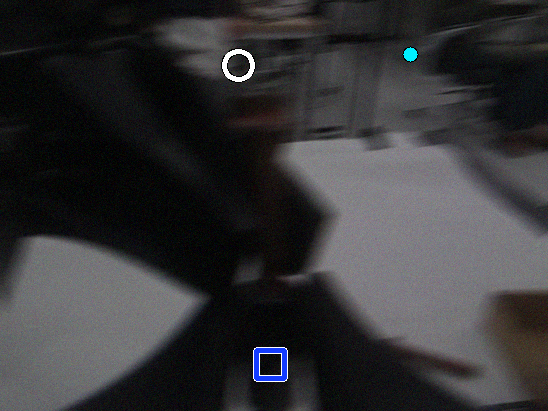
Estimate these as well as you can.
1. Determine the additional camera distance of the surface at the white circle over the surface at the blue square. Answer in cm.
About 317.6 cm.
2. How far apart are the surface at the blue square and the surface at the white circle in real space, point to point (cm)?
About 334.2 cm.
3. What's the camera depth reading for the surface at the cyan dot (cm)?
About 420.0 cm.
